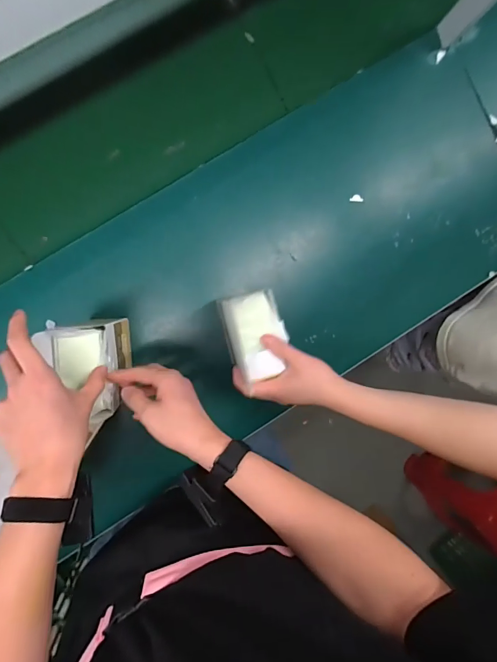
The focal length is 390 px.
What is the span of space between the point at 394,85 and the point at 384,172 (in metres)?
0.148

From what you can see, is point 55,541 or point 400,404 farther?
point 400,404

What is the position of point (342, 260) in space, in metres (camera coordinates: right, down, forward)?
(0.171, -0.127, 0.699)

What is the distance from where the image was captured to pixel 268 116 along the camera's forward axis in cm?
66.8

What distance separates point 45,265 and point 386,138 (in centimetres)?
61.3

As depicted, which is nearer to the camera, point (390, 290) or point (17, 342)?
point (17, 342)

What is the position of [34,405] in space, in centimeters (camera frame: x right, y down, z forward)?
(-21.3, 7.5, 38.9)

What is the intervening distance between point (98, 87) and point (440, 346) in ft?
2.516

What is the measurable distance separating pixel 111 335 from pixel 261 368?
207 mm

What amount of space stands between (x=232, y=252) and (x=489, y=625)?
67.33 inches

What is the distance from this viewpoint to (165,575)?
0.408m

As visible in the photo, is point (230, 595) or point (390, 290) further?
point (390, 290)

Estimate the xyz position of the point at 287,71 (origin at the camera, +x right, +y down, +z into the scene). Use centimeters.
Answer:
(6.6, -43.8, 66.2)

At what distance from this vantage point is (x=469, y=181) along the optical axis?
2.286 feet

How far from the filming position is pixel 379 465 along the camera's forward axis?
1.551 metres

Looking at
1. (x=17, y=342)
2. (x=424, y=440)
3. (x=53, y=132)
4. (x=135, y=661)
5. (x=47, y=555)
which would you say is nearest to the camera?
(x=135, y=661)

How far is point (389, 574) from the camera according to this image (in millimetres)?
342

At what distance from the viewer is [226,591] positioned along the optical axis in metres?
0.330

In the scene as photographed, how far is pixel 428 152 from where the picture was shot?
0.682 m

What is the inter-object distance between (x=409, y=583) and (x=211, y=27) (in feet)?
2.641

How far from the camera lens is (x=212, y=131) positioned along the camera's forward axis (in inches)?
25.80

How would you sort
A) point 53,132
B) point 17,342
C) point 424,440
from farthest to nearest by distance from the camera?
point 53,132 > point 424,440 > point 17,342

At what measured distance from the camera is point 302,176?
67.5 cm
